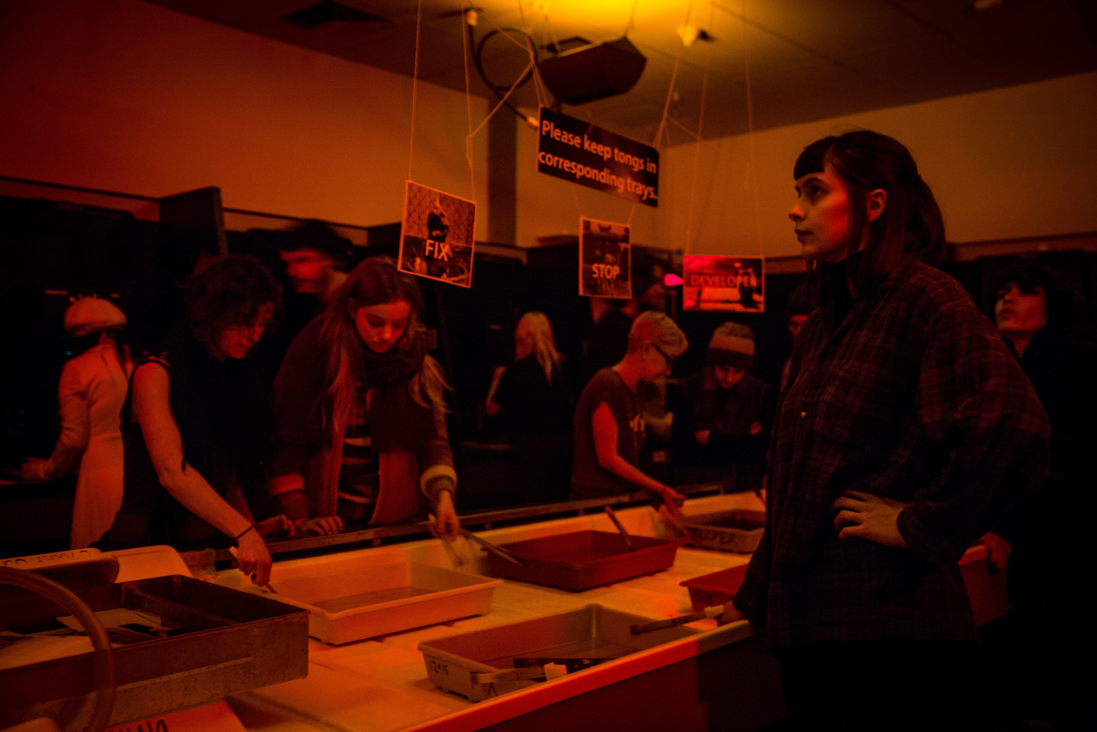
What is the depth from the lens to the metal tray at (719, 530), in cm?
256.4
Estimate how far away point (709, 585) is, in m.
1.818
